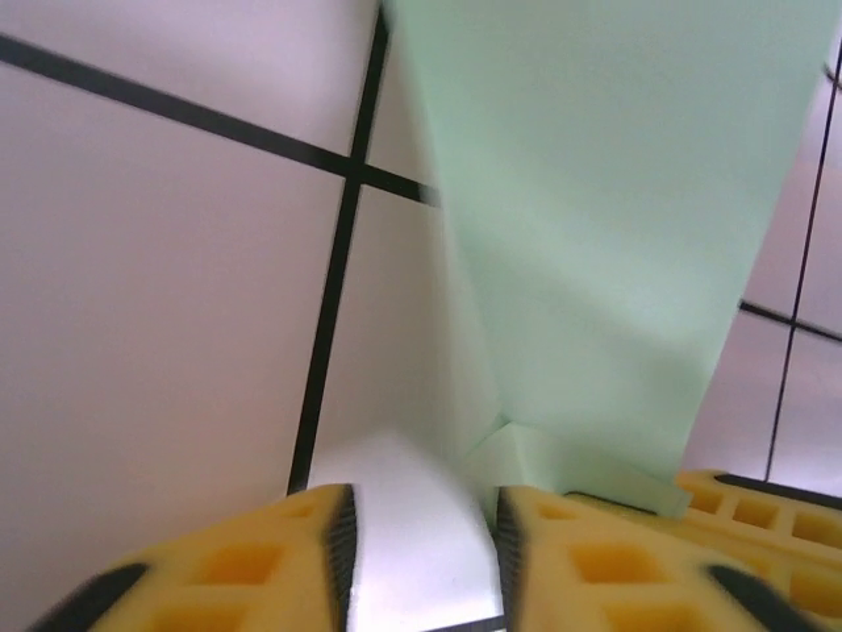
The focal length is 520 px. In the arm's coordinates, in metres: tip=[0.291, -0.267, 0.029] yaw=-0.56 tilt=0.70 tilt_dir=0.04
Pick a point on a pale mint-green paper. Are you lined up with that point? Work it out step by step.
Pale mint-green paper: pixel (612, 137)
Spot straight below the gripper: (372, 474)
Offset right in the picture ~ 0.072 m
Offset up in the picture ~ 0.078 m
Picture right, in the arm's axes = (cos(yaw), sin(yaw)) = (cos(-0.56), sin(-0.56)) = (0.847, -0.531)
Picture up, in the arm's axes = (-sin(yaw), cos(yaw)) = (0.531, 0.847)
Move = offset right * picture right + offset up * picture up = 0.072 * (0.847, -0.531) + 0.078 * (0.531, 0.847) = (0.102, 0.028) m
Target = tip + move = (0.291, -0.267) + (0.102, 0.028) = (0.393, -0.239) m
Distance to move = sqrt(0.102**2 + 0.028**2) = 0.106 m
Lined up (within 0.02 m)? 0.106 >= 0.02, so no
